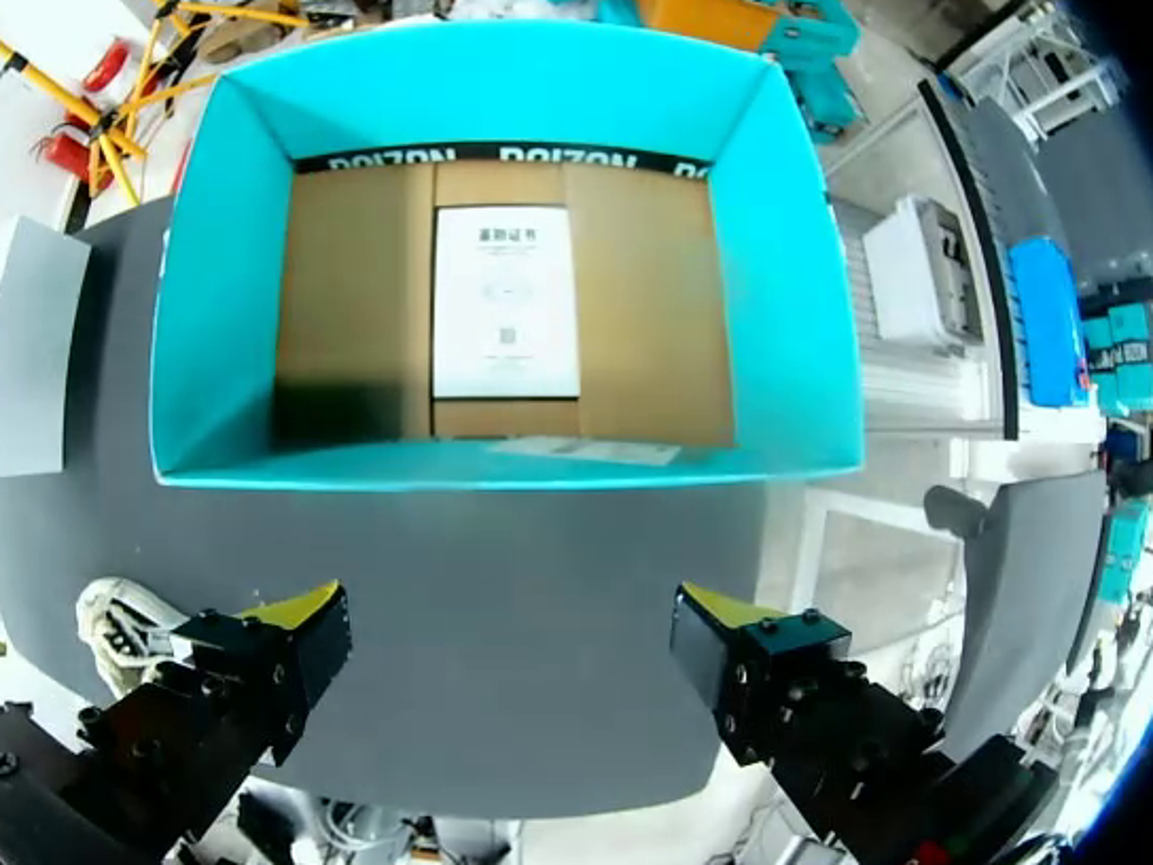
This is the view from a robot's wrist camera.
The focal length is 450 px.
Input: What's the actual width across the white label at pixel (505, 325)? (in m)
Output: 0.113 m.
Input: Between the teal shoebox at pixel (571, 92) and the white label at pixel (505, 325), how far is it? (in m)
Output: 0.195 m.
